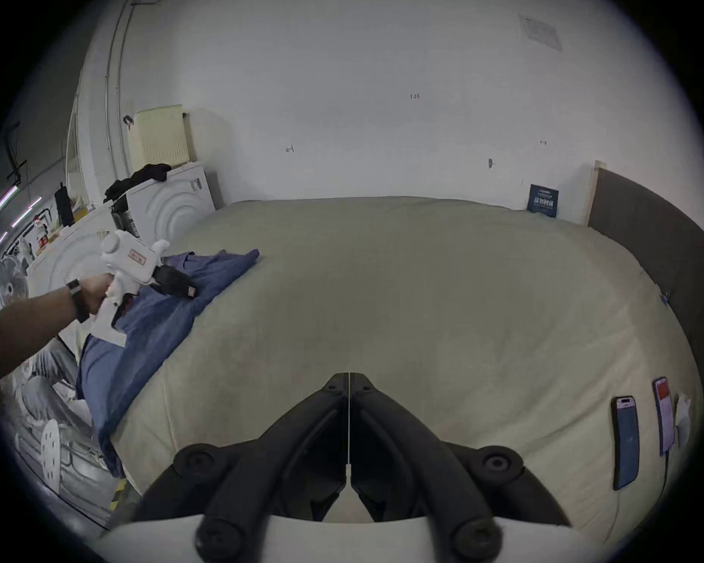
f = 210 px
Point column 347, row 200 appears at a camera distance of 35 in.
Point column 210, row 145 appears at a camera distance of 41 in.
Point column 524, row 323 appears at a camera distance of 10 in.
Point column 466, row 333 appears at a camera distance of 10 in.
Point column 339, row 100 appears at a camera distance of 30 in.
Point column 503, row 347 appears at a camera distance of 9 in.
